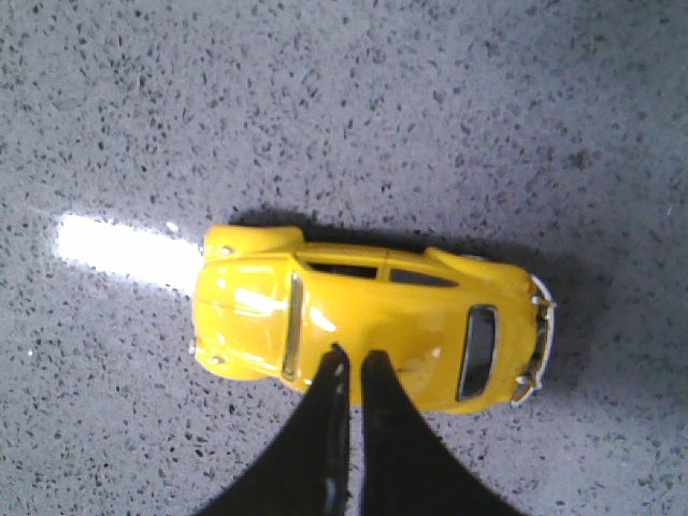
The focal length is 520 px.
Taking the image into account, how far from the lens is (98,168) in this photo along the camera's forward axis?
179 millimetres

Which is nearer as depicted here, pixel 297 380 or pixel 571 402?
pixel 297 380

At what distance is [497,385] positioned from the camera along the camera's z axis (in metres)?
0.147

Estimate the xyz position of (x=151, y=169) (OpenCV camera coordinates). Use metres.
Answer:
(-0.066, -0.026, 0.177)

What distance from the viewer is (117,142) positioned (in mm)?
178

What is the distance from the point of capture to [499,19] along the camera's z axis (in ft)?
0.522

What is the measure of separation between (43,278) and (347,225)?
0.109 m

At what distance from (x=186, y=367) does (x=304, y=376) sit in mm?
61

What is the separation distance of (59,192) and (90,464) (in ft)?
0.324

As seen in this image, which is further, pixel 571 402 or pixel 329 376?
pixel 571 402

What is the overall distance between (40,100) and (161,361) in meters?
0.098

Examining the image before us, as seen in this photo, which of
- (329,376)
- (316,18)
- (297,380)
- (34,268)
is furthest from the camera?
(34,268)

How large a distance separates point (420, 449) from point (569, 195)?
11.3 cm

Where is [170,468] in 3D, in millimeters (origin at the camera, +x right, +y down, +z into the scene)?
(-64, 79, 190)

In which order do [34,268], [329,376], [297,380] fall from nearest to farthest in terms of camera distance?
[329,376] < [297,380] < [34,268]

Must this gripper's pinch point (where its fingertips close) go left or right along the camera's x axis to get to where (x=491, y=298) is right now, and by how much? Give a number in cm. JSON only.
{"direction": "right", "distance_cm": 3.8}

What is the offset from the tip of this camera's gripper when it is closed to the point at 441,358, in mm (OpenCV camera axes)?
(24, -2, 21)

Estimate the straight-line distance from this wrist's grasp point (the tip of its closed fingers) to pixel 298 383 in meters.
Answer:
0.031

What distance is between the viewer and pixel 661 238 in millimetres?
162

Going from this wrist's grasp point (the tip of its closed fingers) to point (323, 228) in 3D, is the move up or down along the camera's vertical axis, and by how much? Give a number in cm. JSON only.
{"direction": "up", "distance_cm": 3.8}

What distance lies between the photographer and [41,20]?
6.90 inches

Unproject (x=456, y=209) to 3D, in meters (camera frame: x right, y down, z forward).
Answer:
(0.034, -0.012, 0.168)

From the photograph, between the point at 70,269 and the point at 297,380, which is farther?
the point at 70,269

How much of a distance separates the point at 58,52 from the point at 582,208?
17.6 centimetres

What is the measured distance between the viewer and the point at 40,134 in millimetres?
180

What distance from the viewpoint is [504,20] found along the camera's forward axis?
15.9 centimetres

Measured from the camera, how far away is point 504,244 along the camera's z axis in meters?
0.167
